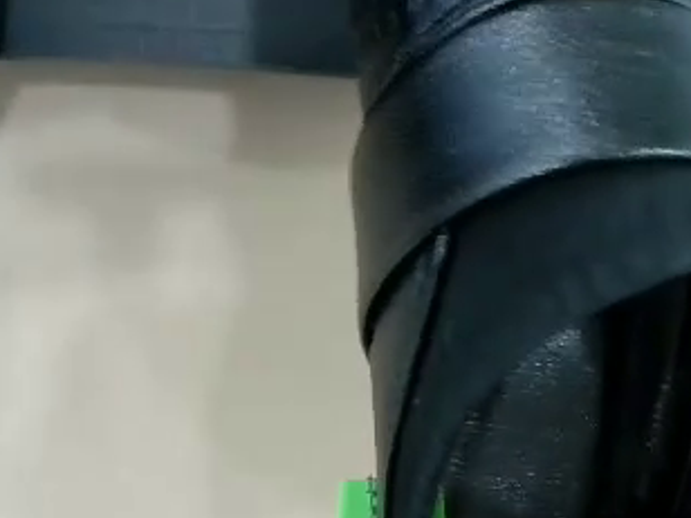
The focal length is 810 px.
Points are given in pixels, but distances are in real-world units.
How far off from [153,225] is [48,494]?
0.371 feet

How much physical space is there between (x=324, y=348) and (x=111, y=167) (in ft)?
0.346

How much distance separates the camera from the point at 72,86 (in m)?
0.290

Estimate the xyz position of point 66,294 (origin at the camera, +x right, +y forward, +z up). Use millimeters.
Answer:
(-105, 292, -12)

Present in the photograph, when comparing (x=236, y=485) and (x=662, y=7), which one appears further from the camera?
(x=236, y=485)

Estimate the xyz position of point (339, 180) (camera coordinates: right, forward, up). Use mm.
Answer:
(-2, 302, 30)

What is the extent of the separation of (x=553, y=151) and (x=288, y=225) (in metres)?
0.210

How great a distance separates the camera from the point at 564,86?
3.93 inches

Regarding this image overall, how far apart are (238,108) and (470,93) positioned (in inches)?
7.98

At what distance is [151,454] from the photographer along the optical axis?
0.972 ft

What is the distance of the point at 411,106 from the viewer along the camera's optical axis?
114mm

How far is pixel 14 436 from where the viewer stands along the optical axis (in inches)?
11.43

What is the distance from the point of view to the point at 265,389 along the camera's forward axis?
0.986 ft

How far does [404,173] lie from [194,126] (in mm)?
200

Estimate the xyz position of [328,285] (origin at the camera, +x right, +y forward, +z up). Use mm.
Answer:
(-6, 302, -10)

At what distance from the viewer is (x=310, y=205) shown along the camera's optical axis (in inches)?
11.83

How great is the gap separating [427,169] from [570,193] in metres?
0.020

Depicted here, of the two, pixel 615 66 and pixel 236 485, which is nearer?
pixel 615 66

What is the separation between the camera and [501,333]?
0.096 m

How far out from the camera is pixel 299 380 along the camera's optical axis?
302 mm
